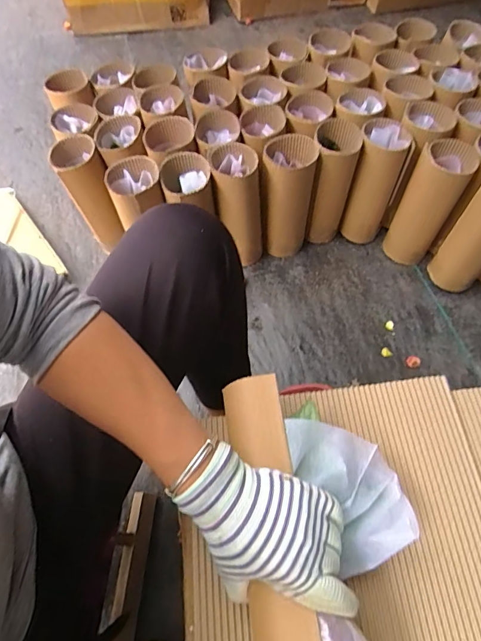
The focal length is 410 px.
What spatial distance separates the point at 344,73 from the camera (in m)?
0.86

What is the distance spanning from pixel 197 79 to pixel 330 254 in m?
0.46

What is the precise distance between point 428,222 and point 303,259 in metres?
0.27

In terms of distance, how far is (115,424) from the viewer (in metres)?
0.32

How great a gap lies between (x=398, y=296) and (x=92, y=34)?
52.31 inches

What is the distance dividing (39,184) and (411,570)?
1.13 metres

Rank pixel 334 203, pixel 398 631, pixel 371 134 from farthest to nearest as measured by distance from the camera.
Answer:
pixel 334 203, pixel 371 134, pixel 398 631

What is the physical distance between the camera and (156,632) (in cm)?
61.2

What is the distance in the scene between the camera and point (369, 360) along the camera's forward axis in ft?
2.59

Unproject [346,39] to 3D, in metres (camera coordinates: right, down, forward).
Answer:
(0.223, -0.592, 0.877)

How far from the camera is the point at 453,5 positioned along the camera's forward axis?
54.45 inches

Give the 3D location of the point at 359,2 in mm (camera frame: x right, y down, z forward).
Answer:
(392, -1050, 1373)

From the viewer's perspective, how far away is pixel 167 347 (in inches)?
16.77

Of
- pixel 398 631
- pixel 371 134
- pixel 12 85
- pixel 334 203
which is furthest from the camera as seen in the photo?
pixel 12 85

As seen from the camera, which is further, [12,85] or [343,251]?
[12,85]

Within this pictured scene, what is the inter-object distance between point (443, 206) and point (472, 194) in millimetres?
65

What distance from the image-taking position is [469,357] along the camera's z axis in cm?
78.8

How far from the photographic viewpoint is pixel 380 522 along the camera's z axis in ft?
1.18

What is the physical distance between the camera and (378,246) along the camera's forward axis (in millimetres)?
930

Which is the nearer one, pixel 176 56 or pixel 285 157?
pixel 285 157

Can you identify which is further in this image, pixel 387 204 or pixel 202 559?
pixel 387 204

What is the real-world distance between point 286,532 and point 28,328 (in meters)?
0.24

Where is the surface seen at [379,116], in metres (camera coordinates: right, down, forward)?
(0.258, -0.378, 0.767)
